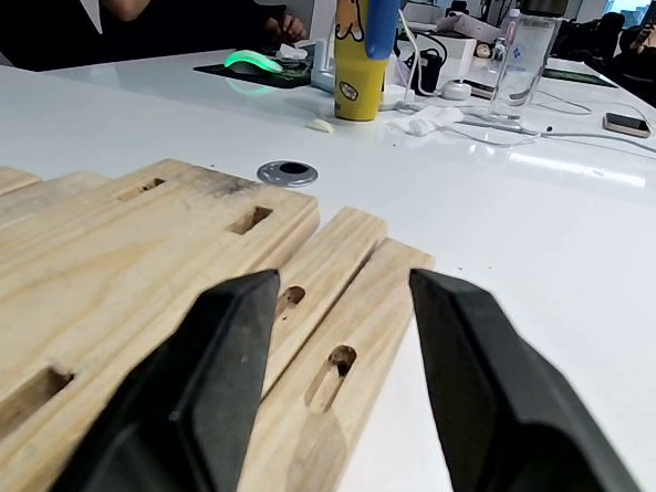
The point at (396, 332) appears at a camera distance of 15.0 cm.
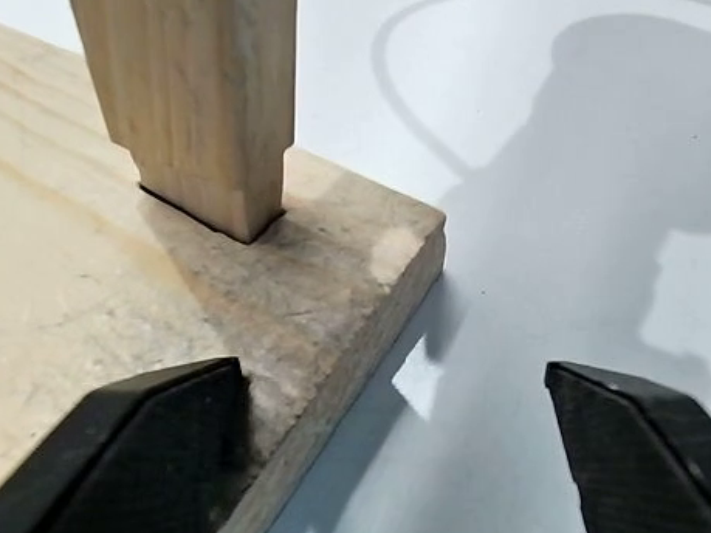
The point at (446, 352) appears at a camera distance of 12.6 cm.
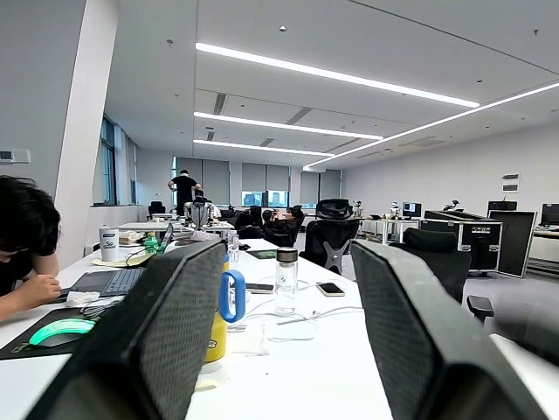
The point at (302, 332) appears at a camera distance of 63.6 cm.
